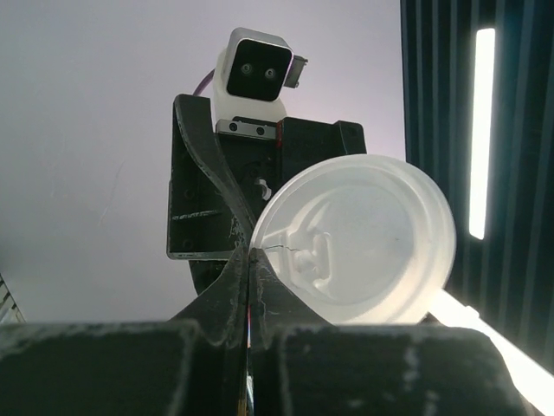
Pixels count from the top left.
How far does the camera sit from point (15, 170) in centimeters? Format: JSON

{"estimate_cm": 66}

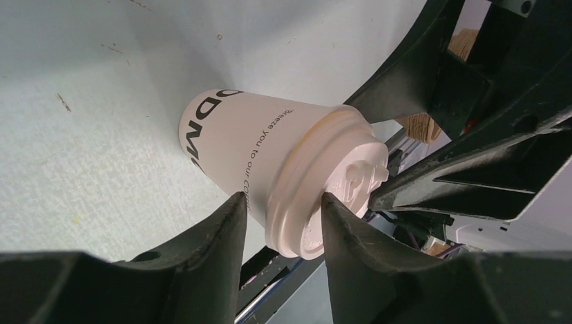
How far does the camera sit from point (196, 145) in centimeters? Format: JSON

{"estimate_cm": 19}

